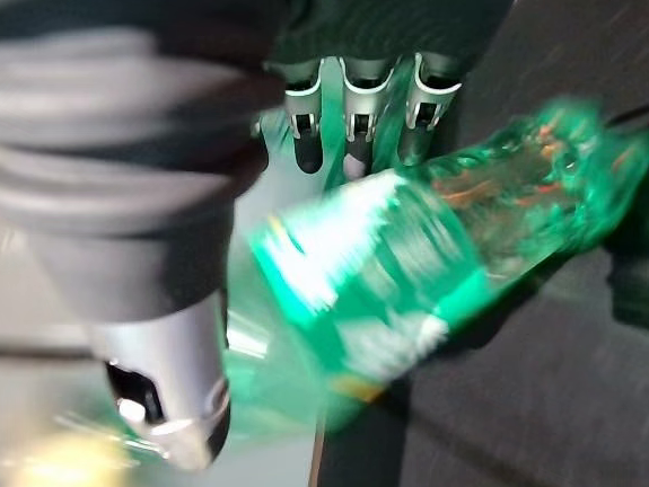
measured depth of the spot at pixel (510, 439) ... 0.214 metres
range to the spot at pixel (183, 117) ... 0.047 metres
the spot at pixel (598, 299) distance from viewpoint ... 0.195 metres
farther from camera (the spot at pixel (106, 324) vs the spot at pixel (589, 268)) ... the spot at pixel (589, 268)
the spot at pixel (252, 103) depth ... 0.055 metres
the spot at pixel (472, 25) observed depth ... 0.084 metres
direct distance the spot at pixel (472, 25)–the spot at pixel (510, 439) ... 0.223 metres
